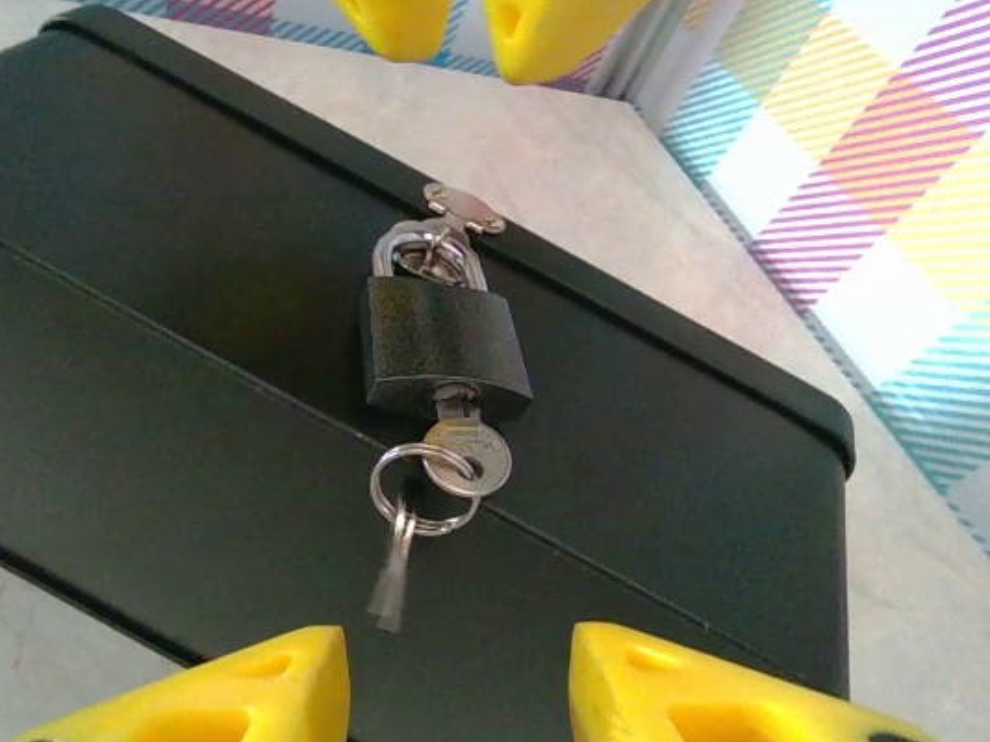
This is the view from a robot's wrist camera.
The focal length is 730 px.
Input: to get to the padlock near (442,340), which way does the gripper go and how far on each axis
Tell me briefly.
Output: The fingertips need to go 3 millimeters left, 19 millimeters up and 61 millimeters forward.
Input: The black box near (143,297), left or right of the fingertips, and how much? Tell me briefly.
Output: 61 millimeters left, approximately.
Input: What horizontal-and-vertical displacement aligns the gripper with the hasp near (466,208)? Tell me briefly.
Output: Adjust 3 millimeters right and 32 millimeters up.
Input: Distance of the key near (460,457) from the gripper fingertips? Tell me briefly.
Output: I'd put it at 46 millimeters.
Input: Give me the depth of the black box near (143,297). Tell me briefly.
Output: It's 141 millimeters away.
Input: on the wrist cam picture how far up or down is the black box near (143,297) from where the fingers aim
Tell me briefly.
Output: Nudge it 26 millimeters up.
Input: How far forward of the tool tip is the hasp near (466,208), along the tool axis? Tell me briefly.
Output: Around 119 millimeters to go.
